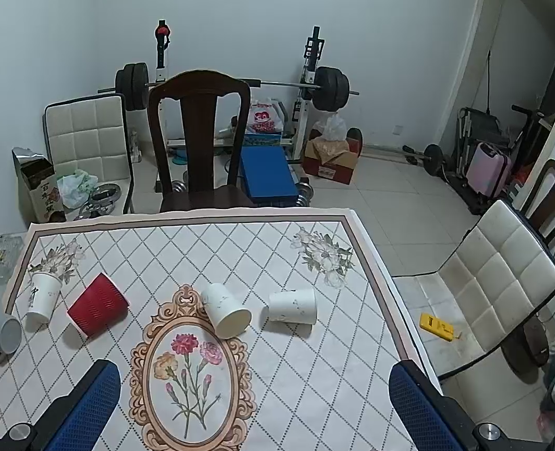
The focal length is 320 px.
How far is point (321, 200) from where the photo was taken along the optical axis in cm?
221.3

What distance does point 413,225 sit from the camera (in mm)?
2195

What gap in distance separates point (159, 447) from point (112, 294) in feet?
0.925

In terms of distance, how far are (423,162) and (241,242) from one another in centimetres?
277.1

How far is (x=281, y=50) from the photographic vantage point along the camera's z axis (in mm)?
2153

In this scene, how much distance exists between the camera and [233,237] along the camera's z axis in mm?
770

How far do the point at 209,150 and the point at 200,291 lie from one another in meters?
0.860

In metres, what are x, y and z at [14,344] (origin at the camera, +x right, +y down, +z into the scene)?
(-0.517, 0.215, 0.444)

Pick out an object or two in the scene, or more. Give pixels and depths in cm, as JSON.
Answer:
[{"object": "white padded chair", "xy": [487, 281], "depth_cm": 97.6}]

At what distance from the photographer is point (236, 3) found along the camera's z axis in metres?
1.841

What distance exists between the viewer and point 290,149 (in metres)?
2.457

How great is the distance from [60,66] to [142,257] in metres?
1.403

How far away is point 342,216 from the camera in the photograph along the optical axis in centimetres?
89.3

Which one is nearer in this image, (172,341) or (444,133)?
(172,341)

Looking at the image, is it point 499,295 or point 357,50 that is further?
point 357,50

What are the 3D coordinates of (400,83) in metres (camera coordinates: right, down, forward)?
(1.090, -1.277, 2.507)

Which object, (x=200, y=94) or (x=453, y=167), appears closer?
(x=200, y=94)

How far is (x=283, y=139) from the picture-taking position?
2.384 meters
